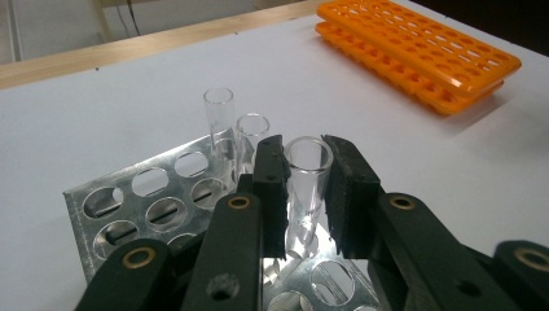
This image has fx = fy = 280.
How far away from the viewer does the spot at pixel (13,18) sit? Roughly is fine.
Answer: About 188 cm
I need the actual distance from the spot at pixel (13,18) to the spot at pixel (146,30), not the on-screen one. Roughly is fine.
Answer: About 95 cm
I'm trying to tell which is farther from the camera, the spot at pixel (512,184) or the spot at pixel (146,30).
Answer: The spot at pixel (146,30)
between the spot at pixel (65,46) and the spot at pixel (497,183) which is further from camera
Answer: The spot at pixel (65,46)
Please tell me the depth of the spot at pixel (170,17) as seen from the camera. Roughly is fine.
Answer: About 193 cm
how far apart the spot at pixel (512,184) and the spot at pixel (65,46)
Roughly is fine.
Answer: About 217 cm
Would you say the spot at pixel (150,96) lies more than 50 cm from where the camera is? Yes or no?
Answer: No
